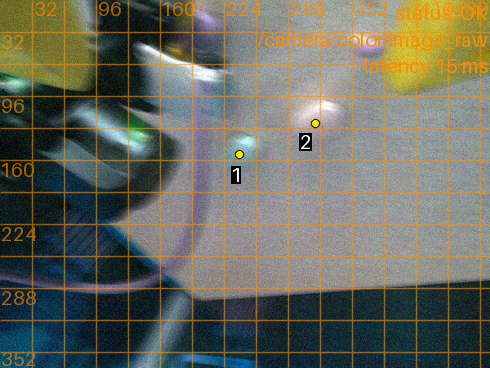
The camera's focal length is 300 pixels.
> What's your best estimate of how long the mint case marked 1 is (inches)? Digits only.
2.4
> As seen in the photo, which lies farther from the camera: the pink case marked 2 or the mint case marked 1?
mint case
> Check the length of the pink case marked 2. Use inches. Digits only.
2.4
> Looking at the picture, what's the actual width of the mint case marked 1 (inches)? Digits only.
1.7
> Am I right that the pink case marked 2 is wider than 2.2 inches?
No.
